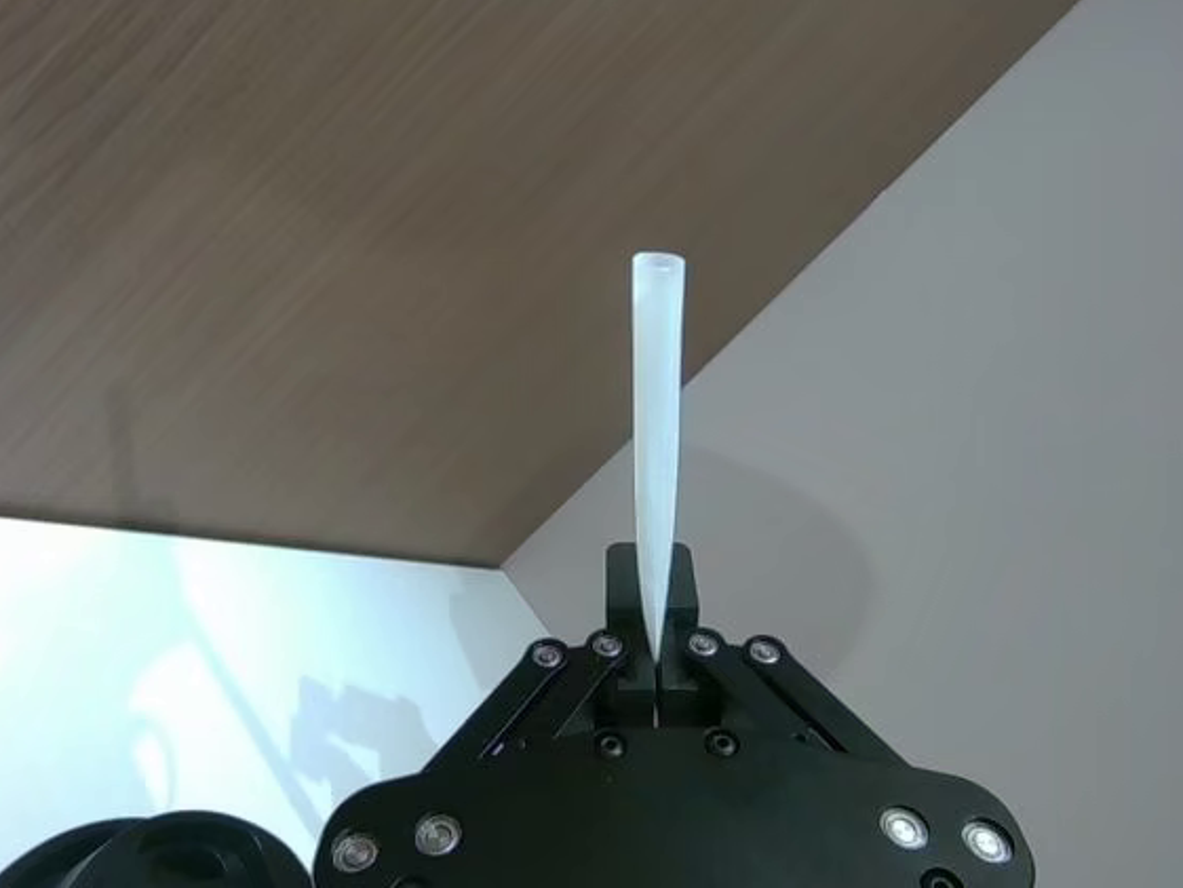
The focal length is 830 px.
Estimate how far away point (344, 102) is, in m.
0.326
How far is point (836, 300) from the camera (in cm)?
71.7
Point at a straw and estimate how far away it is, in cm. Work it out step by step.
Location: (658, 384)
Edges: (657, 252), (657, 659)
Span in pixels = 659 - 252 = 407 px
True span: about 7.5 cm
Distance = focal length * true span / span in pixels = 830 * 7.5 / 407 = 15.3 cm
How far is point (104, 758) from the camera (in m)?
0.316
